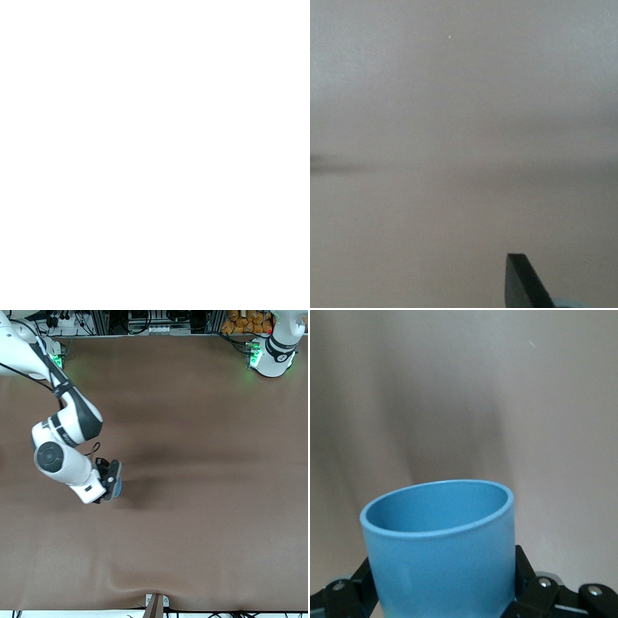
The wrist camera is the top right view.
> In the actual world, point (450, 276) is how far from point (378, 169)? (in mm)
About 235 millimeters apart.
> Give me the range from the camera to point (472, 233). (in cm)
Close to 69 centimeters.
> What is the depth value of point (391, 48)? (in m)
Roughly 0.62 meters.
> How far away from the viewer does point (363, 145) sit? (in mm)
The camera is 643 millimeters from point (363, 145).
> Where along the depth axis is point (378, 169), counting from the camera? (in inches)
The camera is 26 inches from point (378, 169).
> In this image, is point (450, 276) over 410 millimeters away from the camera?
yes
